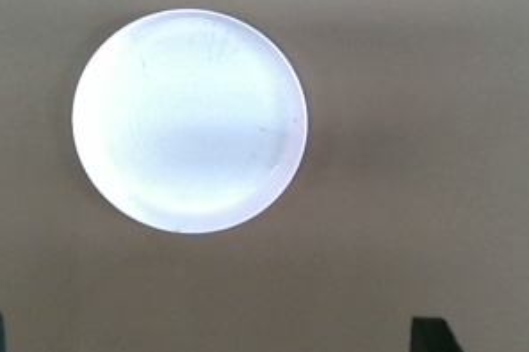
- I'm curious how wide the white plate at x=191, y=111 is. I need it in centimetres. Digits only.
= 18.5
- what depth is the white plate at x=191, y=111 at
I need it in centimetres. Digits only.
= 55.8
